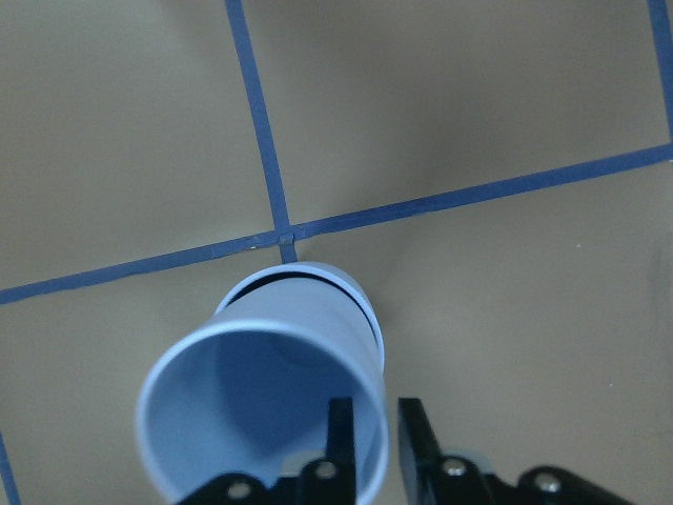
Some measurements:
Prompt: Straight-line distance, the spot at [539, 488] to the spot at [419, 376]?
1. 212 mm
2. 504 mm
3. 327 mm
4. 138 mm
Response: 1

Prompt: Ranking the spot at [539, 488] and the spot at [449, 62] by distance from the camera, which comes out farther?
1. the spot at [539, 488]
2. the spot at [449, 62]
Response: 2

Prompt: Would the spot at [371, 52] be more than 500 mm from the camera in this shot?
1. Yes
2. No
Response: 2

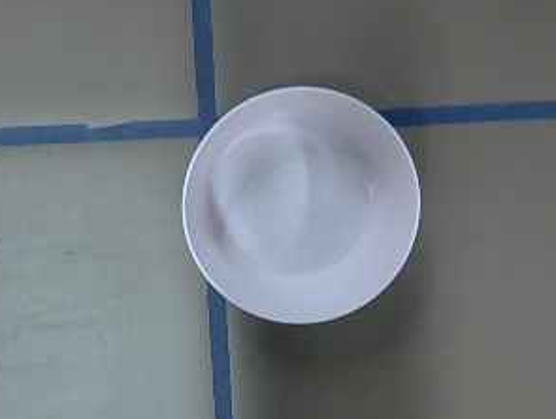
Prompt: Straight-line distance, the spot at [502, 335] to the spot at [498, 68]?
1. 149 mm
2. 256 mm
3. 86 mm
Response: 1

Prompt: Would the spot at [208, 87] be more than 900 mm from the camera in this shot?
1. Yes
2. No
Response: 2

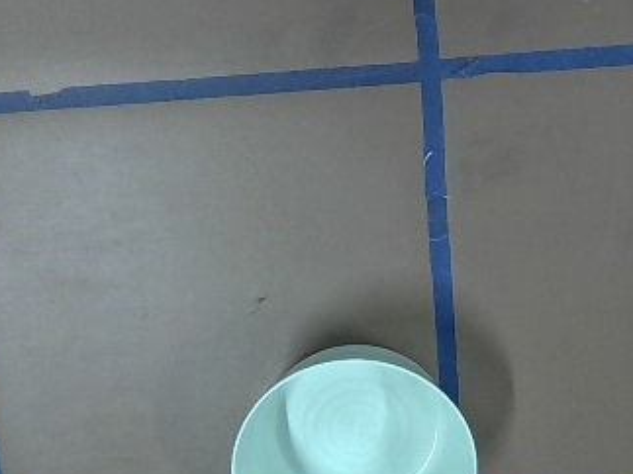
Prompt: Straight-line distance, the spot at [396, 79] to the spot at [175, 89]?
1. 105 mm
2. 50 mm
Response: 1

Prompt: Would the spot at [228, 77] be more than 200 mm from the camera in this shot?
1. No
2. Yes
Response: 2

